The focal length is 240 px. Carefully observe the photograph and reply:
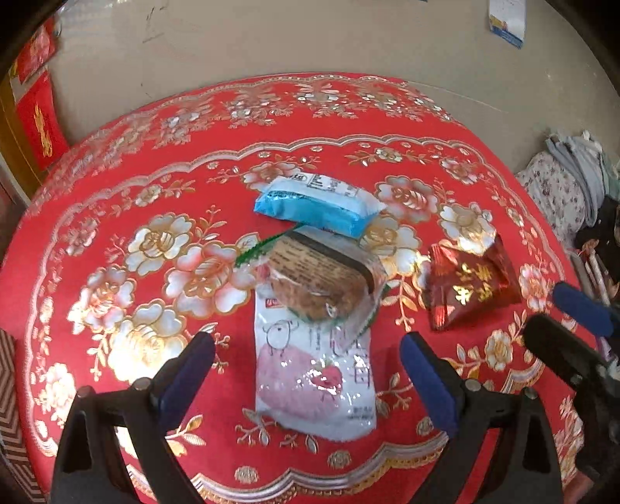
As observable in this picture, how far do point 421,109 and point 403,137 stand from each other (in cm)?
14.3

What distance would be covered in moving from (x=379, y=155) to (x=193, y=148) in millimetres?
199

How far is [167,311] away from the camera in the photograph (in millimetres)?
127

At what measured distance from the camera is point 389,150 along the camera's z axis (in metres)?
0.22

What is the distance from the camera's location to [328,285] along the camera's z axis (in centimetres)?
10.3

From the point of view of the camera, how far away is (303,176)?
154 millimetres

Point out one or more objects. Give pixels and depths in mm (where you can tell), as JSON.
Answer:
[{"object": "striped box", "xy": [8, 407]}, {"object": "blue packet", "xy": [318, 206], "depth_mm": 140}, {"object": "red flowered cloth", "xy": [116, 186], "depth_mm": 191}, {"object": "red foil packet", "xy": [469, 287], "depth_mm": 113}, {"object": "clear-wrapped brown cake", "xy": [318, 279]}]

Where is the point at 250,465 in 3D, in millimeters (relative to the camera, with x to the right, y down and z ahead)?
(-28, 101, 87)

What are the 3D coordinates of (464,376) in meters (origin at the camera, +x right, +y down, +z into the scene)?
(0.096, 0.066, 0.109)

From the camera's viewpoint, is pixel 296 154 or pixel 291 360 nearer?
pixel 291 360

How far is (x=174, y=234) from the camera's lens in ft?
0.52

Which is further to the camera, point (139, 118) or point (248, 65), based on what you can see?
point (248, 65)

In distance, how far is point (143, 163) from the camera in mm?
209

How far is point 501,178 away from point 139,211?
40.4 centimetres

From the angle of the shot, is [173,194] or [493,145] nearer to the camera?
[173,194]

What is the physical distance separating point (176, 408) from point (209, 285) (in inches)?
3.29

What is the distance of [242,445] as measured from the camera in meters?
0.09

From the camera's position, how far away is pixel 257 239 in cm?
15.5
